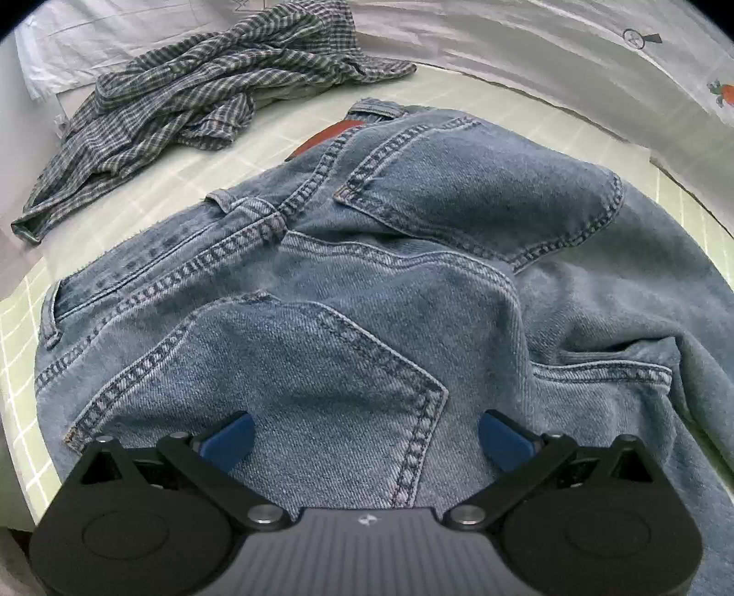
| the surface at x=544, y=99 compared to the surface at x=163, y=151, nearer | the surface at x=163, y=151 |
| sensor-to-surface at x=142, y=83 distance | 23.2 cm |
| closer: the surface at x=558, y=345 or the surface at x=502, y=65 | the surface at x=558, y=345 |
